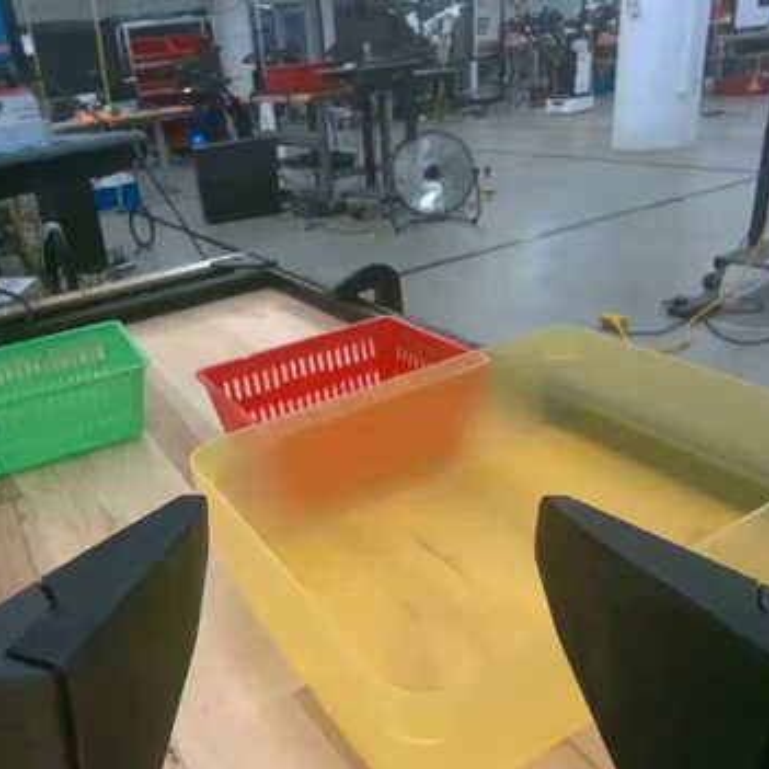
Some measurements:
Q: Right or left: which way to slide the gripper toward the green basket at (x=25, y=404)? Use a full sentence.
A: To center on the green basket at (x=25, y=404), the arm must translate left.
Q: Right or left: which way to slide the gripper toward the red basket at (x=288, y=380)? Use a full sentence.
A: To center on the red basket at (x=288, y=380), the arm must translate left.
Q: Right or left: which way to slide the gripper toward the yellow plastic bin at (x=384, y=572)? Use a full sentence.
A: To center on the yellow plastic bin at (x=384, y=572), the arm must translate right.
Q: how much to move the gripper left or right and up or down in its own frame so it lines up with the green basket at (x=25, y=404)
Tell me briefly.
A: You'd move 194 millimetres left and 109 millimetres down.
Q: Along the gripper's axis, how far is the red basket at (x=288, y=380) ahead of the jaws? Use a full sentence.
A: The approach depth from the fingertips to the red basket at (x=288, y=380) is about 361 millimetres.
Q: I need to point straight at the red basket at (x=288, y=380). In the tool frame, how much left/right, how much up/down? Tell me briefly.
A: The gripper should go 24 millimetres left and 102 millimetres down.
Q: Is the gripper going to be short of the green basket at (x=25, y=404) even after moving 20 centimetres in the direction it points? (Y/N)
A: Y
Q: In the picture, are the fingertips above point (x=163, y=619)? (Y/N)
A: Y.
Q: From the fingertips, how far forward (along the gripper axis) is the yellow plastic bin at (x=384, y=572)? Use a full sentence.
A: The along-axis distance from the fingertips to the yellow plastic bin at (x=384, y=572) works out to 201 millimetres.
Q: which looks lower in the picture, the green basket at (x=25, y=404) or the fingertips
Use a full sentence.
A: The fingertips are lower in the picture.
